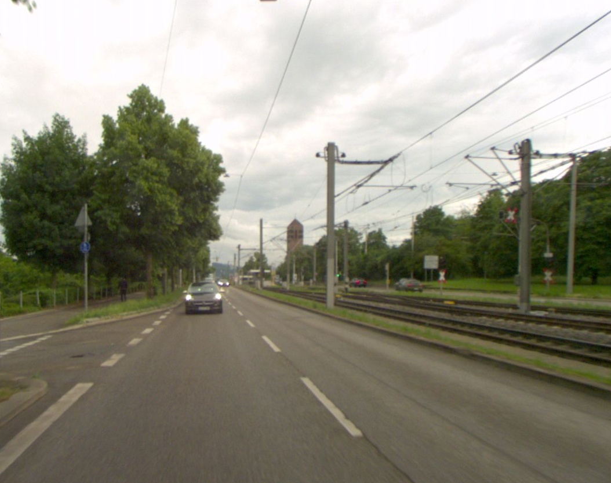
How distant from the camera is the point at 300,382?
8.18m

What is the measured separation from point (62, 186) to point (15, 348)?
20038 millimetres

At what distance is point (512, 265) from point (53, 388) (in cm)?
8416

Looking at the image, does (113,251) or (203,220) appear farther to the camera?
(113,251)

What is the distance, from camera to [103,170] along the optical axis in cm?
3052

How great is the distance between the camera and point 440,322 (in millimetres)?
21454

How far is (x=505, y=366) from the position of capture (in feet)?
30.4

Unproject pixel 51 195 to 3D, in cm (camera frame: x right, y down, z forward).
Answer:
(-1567, -288, 3016)

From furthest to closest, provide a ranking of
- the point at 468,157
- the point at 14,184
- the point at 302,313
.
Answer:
the point at 14,184
the point at 468,157
the point at 302,313

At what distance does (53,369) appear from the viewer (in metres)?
9.00

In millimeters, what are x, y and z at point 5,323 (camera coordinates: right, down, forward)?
(-11050, 2920, 17426)

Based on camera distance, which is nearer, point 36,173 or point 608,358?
point 608,358

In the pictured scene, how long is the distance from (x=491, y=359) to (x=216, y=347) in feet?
19.0

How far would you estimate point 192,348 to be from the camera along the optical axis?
12.0m

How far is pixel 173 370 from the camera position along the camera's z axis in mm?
9091

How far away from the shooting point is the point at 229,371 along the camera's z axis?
9.14 m

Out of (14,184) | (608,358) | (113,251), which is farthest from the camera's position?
(113,251)

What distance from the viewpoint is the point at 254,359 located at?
10.4 metres

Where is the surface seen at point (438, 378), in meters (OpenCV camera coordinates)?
(2.01, 2.23, 8.88)

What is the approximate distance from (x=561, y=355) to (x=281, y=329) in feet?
25.1

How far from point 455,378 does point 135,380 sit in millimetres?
5105

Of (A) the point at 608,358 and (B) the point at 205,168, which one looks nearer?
(A) the point at 608,358

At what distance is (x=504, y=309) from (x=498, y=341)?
16.0 m
